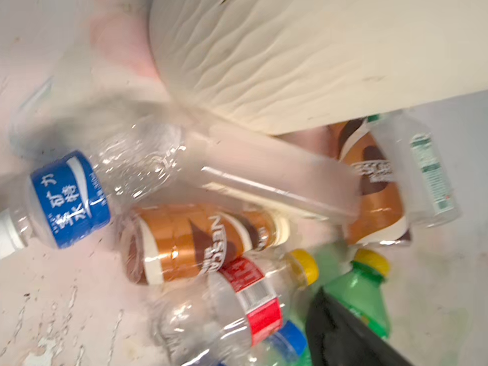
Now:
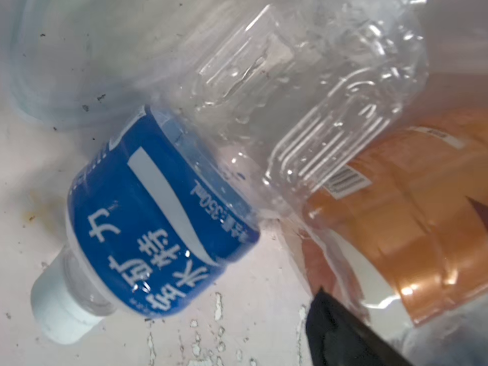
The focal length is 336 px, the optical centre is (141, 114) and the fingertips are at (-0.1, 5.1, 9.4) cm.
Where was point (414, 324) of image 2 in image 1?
[162, 275]
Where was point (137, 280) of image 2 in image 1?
[55, 205]
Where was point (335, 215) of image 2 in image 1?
[143, 216]
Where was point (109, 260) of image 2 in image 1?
[47, 193]
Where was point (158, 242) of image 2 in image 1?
[70, 190]
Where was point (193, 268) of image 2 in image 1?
[80, 208]
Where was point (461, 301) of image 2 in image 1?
[181, 271]
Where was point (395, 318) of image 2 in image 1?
[155, 268]
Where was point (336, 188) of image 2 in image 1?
[146, 209]
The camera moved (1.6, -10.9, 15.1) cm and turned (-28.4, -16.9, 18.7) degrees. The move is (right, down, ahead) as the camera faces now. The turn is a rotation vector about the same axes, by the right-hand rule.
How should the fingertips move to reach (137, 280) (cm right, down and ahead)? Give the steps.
Match in image 1: (55, 205)
Lens distortion: small
Corrected for the turn = (55, 205) rotated by (28.4, 16.9, -18.7) degrees = (162, 42)
Parallax in y = 42 - 280 = -238 px
Pixels from centre = 42 - 114 = -72 px
Depth = (focal length · move down - pixels from centre · move ahead) / parallax = (336 · (-10.9) - (-72) · 15.1) / (-238) = (-3662.4 - (-1087.2)) / (-238) = -2575.2 / (-238) = 10.8 cm
Right of the camera ≈ -0.1 cm
Down from the camera ≈ 4.9 cm
From the fingertips = (right, down, depth) - fingertips = (-0.1, 4.9, 10.8) - (-0.1, 5.1, 9.4) = (0.0, -0.2, 1.4) cm
If I closed now, would that point be between the fingertips? maybe
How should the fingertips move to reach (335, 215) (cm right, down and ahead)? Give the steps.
Match in image 1: (143, 216)
Lens distortion: small
Corrected for the turn = (143, 216) rotated by (28.4, 16.9, -18.7) degrees = (251, 25)
Parallax in y = 25 - 215 = -190 px
Pixels from centre = 25 - 114 = -89 px
Depth = (focal length · move down - pixels from centre · move ahead) / parallax = (336 · (-10.9) - (-89) · 15.1) / (-190) = (-3662.4 - (-1343.9)) / (-190) = -2318.5 / (-190) = 12.2 cm
Right of the camera ≈ 7.1 cm
Down from the camera ≈ 3.4 cm
From the fingertips = (right, down, depth) - fingertips = (7.1, 3.4, 12.2) - (-0.1, 5.1, 9.4) = (7.2, -1.7, 2.8) cm
If I closed now, would that point be between the fingertips? no
